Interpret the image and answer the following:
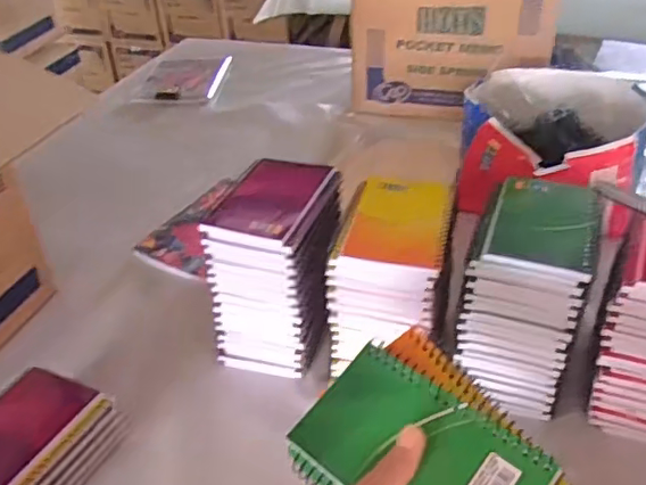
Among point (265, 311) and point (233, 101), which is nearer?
point (265, 311)

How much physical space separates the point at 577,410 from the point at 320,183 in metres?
0.305

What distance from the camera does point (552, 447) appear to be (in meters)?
0.562

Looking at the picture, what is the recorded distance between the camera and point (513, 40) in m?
0.905

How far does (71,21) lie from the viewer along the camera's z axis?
2171 millimetres

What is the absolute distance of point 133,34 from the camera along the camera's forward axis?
220.4 cm

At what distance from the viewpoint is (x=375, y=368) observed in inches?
15.35

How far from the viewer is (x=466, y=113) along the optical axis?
781 millimetres

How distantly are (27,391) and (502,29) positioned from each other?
0.757 metres

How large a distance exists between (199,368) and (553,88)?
1.925 feet

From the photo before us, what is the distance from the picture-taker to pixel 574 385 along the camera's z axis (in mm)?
554

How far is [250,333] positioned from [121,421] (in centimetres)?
13.7

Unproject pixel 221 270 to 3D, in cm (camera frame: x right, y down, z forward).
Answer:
(-9.3, 2.5, 57.5)

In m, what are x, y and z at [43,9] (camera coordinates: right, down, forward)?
(-0.504, -0.420, 1.143)

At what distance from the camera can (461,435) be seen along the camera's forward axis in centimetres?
35.7

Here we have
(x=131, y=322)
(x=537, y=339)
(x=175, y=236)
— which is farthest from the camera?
(x=175, y=236)

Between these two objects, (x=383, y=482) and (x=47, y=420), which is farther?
(x=47, y=420)

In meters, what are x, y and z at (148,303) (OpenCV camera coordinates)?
(-0.191, 0.067, 0.692)

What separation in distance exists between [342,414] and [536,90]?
2.102 feet

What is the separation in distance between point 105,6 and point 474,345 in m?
2.026

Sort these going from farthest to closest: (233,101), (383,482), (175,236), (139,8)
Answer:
(139,8), (233,101), (175,236), (383,482)

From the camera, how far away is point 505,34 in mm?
906

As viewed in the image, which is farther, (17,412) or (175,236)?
(175,236)
